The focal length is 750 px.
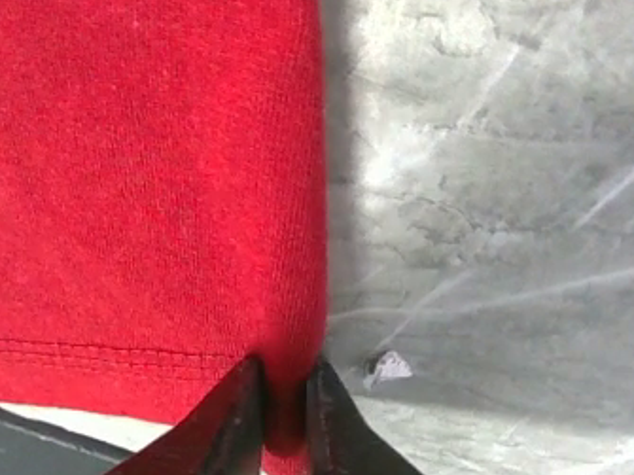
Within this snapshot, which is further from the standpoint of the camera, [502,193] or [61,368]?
[61,368]

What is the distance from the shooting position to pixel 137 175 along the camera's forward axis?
0.390ft

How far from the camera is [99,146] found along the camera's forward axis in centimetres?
11.7

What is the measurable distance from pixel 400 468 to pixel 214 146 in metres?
0.054

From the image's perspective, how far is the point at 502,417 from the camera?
14.3 centimetres

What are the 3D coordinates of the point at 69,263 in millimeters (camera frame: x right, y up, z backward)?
(-46, -5, -137)

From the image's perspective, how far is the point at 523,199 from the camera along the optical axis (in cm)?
10.6

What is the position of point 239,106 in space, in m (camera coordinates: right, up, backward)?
(-0.011, 0.018, -0.105)

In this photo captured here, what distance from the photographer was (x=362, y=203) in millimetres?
115

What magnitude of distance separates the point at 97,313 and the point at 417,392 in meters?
0.065

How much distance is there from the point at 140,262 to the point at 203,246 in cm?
1.3

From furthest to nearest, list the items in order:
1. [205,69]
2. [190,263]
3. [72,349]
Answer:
1. [72,349]
2. [190,263]
3. [205,69]

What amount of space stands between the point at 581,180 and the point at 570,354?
3.7 cm

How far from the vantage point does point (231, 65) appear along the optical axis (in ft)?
0.331

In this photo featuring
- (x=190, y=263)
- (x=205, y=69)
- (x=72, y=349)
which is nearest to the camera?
(x=205, y=69)

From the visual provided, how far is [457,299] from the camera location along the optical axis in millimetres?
124

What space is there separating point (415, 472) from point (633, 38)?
0.056 m

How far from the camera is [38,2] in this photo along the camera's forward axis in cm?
10.3

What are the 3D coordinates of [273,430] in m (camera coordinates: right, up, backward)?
(-0.009, -0.040, -0.151)

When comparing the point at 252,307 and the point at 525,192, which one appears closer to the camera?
the point at 525,192

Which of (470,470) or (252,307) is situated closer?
(252,307)

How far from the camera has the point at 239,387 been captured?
0.124m

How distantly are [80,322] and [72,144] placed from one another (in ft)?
0.148
